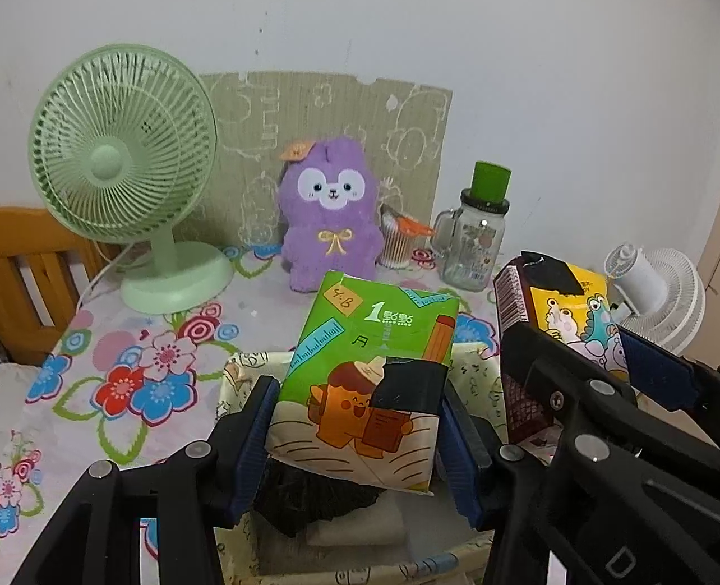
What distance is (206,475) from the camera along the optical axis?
0.066 m

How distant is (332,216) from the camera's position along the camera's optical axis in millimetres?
435

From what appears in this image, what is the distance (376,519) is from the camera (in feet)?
0.632

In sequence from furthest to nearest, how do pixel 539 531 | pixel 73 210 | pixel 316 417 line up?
1. pixel 73 210
2. pixel 316 417
3. pixel 539 531

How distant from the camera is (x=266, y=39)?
382 millimetres

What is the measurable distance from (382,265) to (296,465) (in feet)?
1.509

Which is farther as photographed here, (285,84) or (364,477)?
(285,84)

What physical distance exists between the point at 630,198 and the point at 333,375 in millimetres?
882

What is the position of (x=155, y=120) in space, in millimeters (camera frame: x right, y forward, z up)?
(-182, 242, 155)

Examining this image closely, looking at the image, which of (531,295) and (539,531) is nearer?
(539,531)

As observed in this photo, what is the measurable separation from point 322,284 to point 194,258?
40.6cm

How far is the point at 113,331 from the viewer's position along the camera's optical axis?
1.142 feet

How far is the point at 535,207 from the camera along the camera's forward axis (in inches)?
23.89

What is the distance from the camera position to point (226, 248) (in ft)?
1.771

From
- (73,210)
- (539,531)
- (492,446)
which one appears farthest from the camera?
(73,210)

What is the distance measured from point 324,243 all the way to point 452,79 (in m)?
0.334

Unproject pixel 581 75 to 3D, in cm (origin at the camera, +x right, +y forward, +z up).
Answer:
(42.1, 45.4, 40.9)

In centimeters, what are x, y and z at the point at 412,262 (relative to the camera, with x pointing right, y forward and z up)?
(8.7, 56.0, 4.9)

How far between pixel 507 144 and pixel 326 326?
0.562m

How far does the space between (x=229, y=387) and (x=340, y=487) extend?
0.091m

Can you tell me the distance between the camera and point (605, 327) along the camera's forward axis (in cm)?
10.5

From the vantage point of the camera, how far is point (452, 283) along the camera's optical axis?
50.7cm

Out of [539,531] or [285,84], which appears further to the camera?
[285,84]
